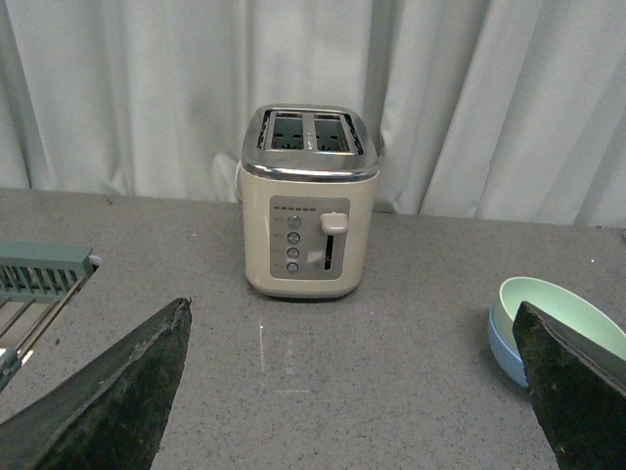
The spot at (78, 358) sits 40.7 centimetres from the camera.
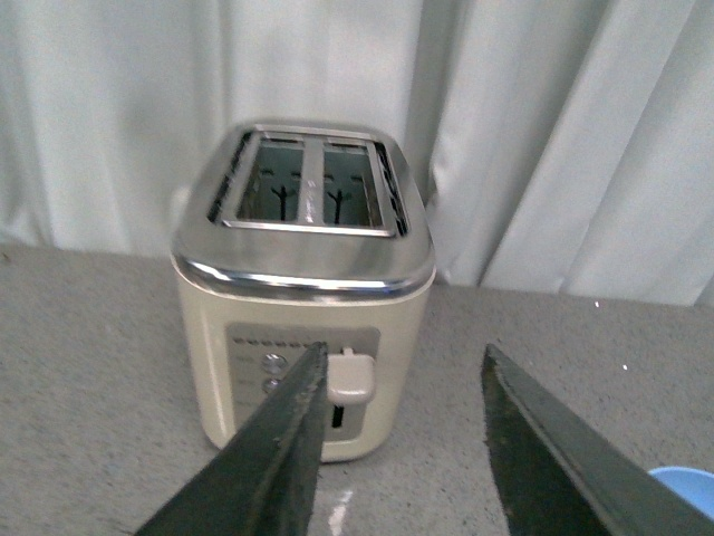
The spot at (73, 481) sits 30.7 centimetres from the camera.
